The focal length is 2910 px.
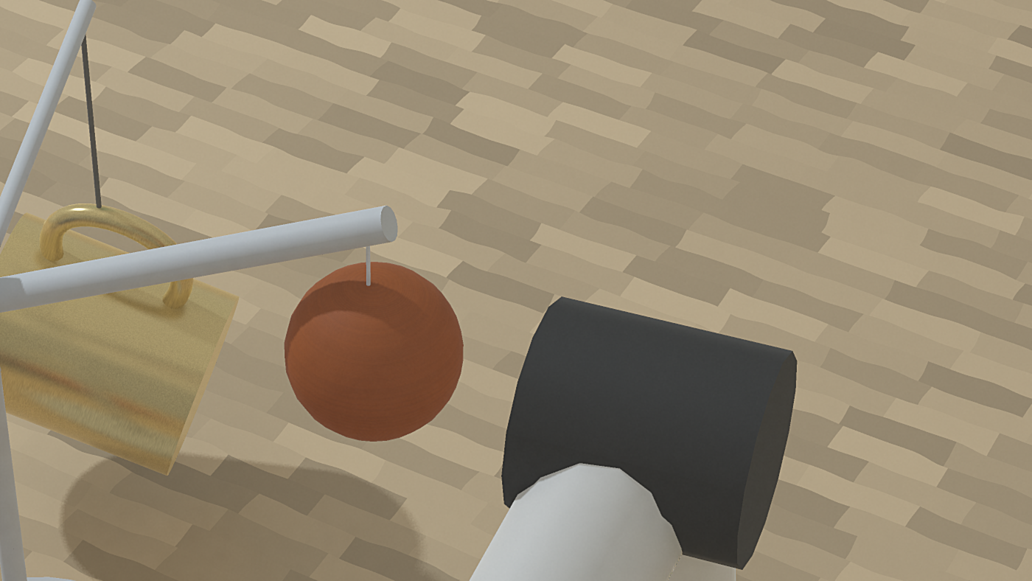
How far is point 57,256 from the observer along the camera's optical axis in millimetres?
1258

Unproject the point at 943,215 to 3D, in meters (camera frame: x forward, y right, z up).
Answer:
(1.514, 0.222, 0.039)

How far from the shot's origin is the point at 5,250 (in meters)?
1.255

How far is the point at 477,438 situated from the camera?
1378 millimetres

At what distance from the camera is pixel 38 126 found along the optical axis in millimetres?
1143

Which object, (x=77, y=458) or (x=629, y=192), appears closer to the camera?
(x=77, y=458)

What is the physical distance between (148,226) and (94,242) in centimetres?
5.1

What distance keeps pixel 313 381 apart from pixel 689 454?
0.894 ft

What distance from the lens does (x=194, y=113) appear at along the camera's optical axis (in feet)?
5.144

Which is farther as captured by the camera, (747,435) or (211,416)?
(211,416)

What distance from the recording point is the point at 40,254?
4.131 feet

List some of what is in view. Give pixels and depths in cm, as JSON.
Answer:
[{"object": "mug", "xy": [110, 343], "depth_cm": 125.0}]

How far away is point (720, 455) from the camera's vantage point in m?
0.813

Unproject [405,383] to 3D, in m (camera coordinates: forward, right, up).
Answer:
(1.053, -0.040, -0.034)

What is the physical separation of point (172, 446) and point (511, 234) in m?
0.293

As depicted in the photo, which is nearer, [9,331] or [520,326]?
[9,331]

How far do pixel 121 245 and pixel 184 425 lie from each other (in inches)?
9.51

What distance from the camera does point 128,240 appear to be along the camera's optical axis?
4.872ft
